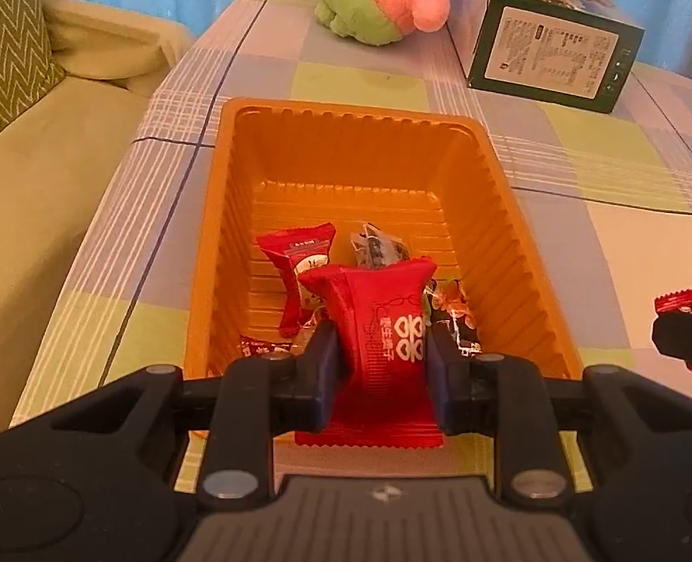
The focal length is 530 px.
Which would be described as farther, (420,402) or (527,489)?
(420,402)

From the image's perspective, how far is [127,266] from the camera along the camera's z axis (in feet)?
1.168

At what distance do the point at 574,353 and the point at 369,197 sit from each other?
0.220m

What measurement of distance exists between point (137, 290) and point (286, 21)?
1.464 ft

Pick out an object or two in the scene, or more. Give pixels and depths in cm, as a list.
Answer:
- orange tray (361, 127): 40.6 cm
- tabletop (647, 240): 45.0 cm

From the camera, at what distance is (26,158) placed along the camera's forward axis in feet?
2.866

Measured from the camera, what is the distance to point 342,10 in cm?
57.6

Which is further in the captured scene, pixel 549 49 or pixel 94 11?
pixel 94 11

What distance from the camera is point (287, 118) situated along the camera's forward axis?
1.298 feet

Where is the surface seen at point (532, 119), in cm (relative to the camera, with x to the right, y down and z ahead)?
(21.0, -18.0, 55.0)

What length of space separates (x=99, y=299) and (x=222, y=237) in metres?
0.108

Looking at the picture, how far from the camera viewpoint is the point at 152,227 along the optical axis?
1.252 ft

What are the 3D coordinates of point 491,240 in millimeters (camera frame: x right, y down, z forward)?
(103, -28, 365)

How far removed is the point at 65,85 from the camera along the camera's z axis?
1027 mm

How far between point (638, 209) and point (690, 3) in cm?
55.3

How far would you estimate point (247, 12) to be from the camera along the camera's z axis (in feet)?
2.066

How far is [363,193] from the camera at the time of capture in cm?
43.5

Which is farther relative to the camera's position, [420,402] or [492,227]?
[492,227]
